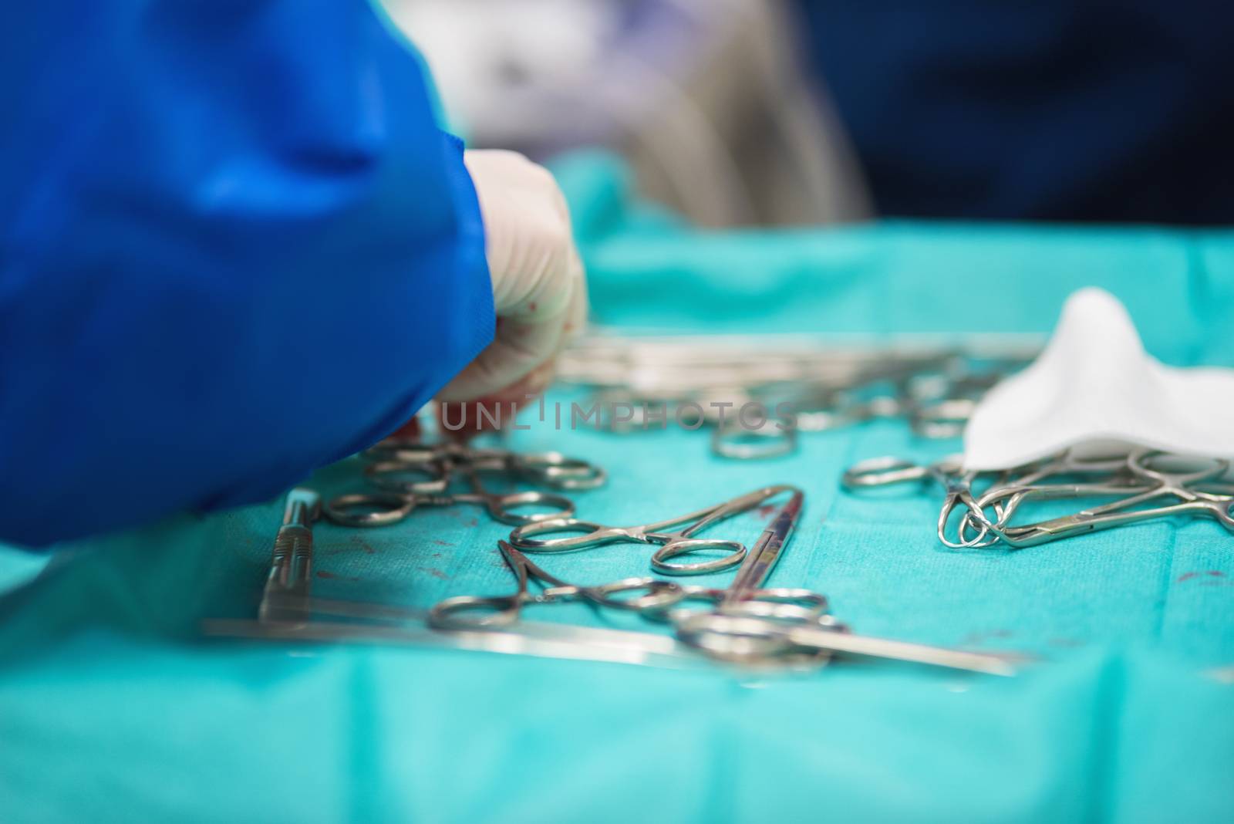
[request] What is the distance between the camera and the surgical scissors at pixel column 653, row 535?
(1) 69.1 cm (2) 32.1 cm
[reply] (1) 69.1 cm
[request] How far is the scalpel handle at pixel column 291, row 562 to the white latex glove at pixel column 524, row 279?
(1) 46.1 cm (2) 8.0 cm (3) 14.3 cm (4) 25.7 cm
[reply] (3) 14.3 cm
